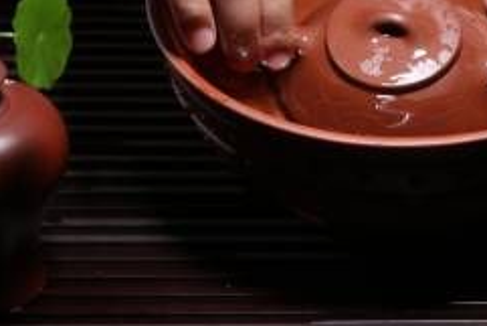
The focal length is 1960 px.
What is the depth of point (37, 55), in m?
0.931
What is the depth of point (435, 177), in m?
0.895
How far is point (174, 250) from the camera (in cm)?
98.4
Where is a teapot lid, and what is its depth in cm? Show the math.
Position in the image: (393, 35)
Edges: (326, 35), (459, 33)
Apparent size = sqrt((459 - 326)**2 + (35 - 33)**2) = 133 px
Real size ~ 6.5 cm
Distance = focal length * real size / apparent size = 1960 * 6.5 / 133 = 95.8 cm
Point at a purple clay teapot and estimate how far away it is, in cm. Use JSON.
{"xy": [403, 65], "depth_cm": 95.3}
